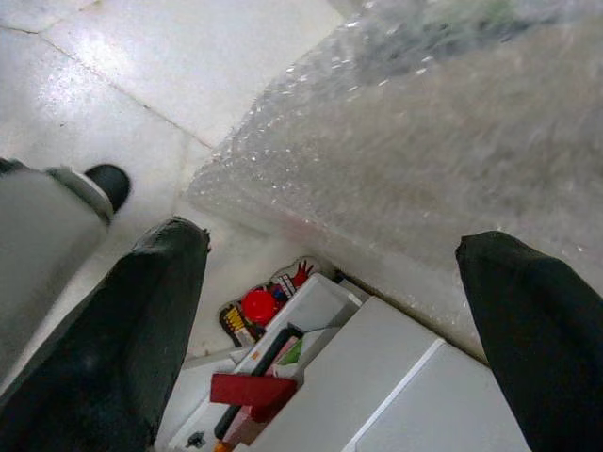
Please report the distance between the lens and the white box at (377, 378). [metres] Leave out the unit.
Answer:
0.41
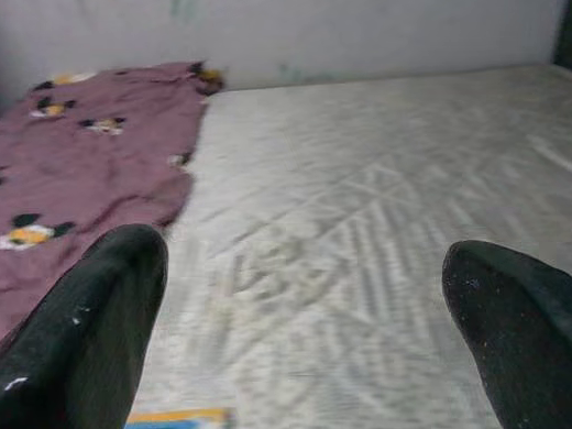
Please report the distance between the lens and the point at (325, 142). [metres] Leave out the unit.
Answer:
1.02
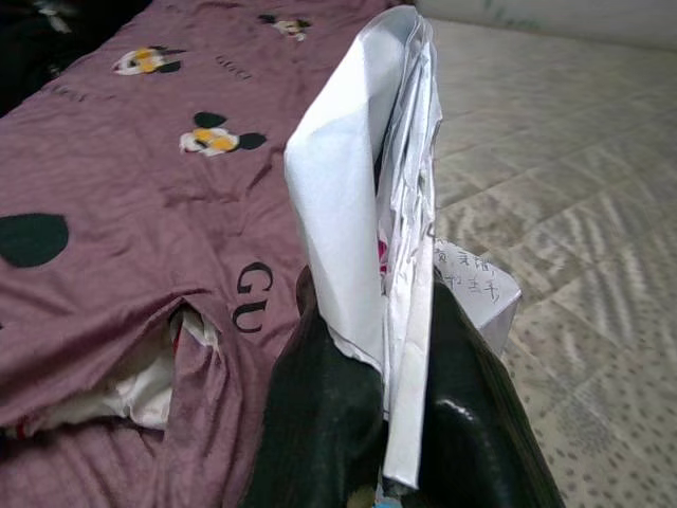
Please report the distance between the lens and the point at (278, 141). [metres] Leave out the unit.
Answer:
0.67
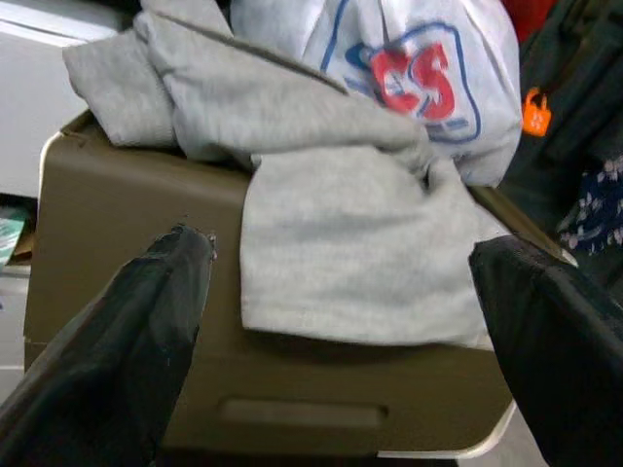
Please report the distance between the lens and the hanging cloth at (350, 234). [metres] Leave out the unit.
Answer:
0.23
